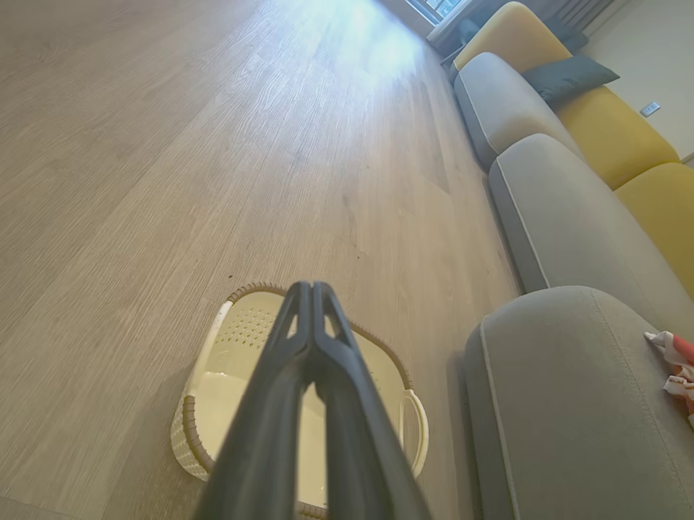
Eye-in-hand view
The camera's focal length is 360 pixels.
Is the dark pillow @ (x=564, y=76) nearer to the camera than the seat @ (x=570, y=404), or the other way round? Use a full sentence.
When the seat @ (x=570, y=404) and the dark pillow @ (x=564, y=76) are compared by distance to the camera, the closer is the seat.
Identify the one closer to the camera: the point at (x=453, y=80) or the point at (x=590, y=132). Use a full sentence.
In the depth comparison of the point at (x=453, y=80) and the point at (x=590, y=132), the closer one is the point at (x=590, y=132).
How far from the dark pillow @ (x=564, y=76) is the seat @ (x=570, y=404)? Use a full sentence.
The real-world distance between the seat @ (x=570, y=404) and the dark pillow @ (x=564, y=76) is approximately 261.5 cm.
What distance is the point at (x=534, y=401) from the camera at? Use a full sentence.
From the lens, the point at (x=534, y=401) is about 62.6 cm away.
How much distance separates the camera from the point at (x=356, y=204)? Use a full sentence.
The distance between the lens and the point at (x=356, y=204) is 100.8 cm.
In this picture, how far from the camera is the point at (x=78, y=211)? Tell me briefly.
The point at (x=78, y=211) sits 51.6 cm from the camera.
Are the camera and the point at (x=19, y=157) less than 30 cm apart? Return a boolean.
False
